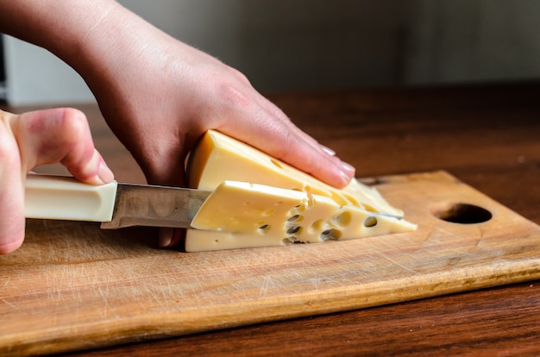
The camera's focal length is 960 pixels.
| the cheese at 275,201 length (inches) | 6 |
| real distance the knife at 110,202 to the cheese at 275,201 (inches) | 4 |
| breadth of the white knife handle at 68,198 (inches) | 1 |
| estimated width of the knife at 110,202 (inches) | 1 |
